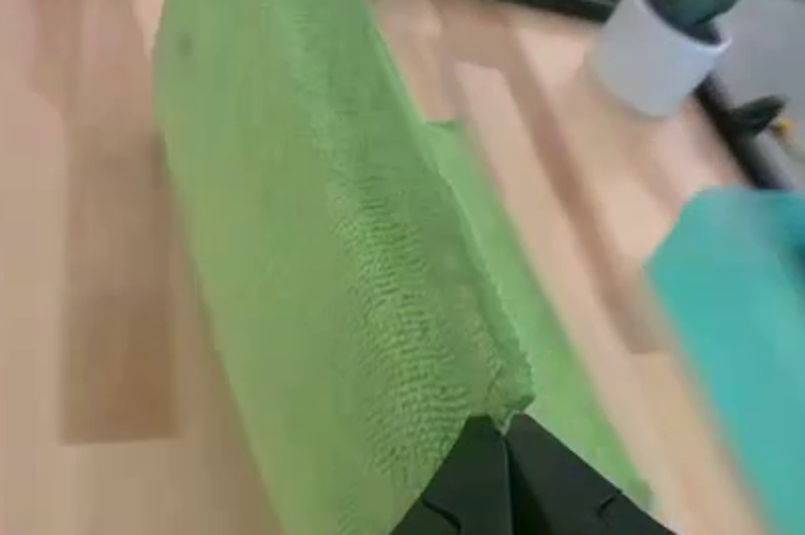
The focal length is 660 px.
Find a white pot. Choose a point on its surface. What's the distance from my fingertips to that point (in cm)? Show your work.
Where the fingertips would meet: at (486, 442), depth ≈ 10.9 cm
White pot: at (653, 63), depth ≈ 54.4 cm
Ahead = object depth − fingertip depth = 54.4 − 10.9 = 43.5 cm
Right of the fingertips ≈ 18.1 cm
Down from the fingertips ≈ -24.3 cm
Distance = √(ahead² + right² + down²) = √(43.5² + 18.1² + (-24.3)²) = 53.0 cm
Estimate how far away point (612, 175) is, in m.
0.511
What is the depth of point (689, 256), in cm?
42.6
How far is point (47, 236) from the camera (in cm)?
30.7
